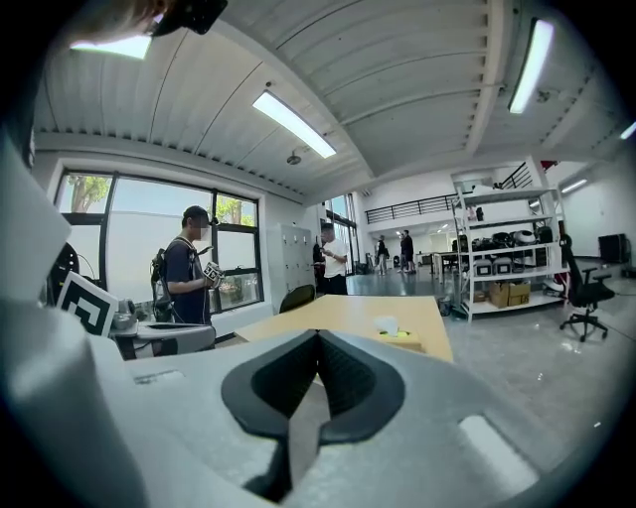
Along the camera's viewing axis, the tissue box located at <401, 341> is 0.38 meters out.
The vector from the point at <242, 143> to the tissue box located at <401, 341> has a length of 2.56 meters.
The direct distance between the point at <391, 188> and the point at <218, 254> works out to 5.43 meters.
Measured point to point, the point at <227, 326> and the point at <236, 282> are 0.80 meters apart.
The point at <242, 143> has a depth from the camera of 1.63 meters.
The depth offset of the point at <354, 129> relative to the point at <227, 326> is -0.41 meters.
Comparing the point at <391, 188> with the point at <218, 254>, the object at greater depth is the point at <391, 188>.
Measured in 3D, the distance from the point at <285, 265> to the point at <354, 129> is 2.32 meters.
